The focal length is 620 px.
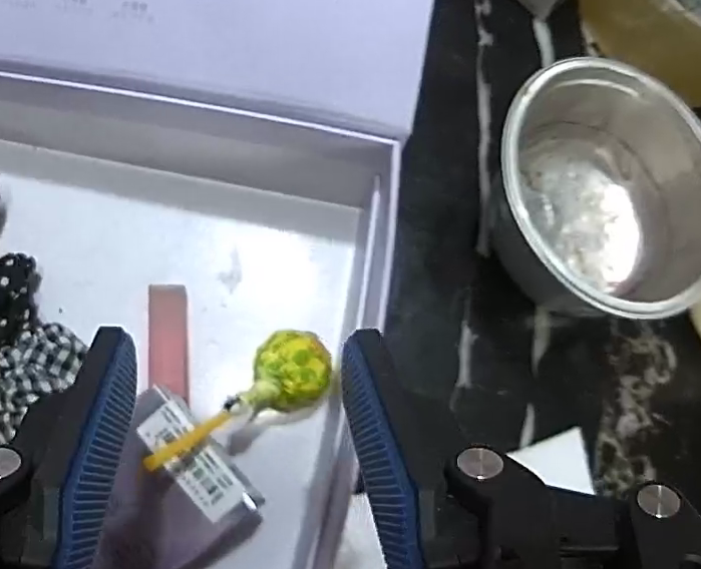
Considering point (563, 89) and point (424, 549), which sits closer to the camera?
point (424, 549)

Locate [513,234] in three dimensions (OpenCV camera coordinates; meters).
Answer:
(0.055, -0.015, 0.204)

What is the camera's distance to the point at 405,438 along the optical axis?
9.0 cm

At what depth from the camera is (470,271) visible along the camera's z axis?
0.787ft

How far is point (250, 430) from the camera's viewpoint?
8.27 inches

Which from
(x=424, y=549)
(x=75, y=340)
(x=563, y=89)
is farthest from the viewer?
(x=563, y=89)

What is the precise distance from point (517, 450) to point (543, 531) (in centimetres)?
16.1

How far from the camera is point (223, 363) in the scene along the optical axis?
0.215m

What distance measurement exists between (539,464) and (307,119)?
15.2 cm

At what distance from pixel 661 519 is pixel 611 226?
0.191 m

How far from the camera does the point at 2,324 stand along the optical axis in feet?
0.600

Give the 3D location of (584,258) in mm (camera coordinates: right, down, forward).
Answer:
(95, -7, 240)

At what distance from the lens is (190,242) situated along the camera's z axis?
22.3cm

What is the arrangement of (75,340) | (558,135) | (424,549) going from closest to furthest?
1. (424,549)
2. (75,340)
3. (558,135)

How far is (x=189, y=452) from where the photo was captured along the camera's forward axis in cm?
17.4

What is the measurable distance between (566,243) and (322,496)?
0.438ft

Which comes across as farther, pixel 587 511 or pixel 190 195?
pixel 190 195

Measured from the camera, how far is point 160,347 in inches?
7.99

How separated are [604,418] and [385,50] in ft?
0.540

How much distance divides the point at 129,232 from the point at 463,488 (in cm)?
17.7

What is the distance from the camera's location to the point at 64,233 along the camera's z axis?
21.6 centimetres

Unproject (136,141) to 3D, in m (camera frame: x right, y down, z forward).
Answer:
(-0.076, -0.051, 0.208)

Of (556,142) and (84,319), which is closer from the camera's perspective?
(84,319)
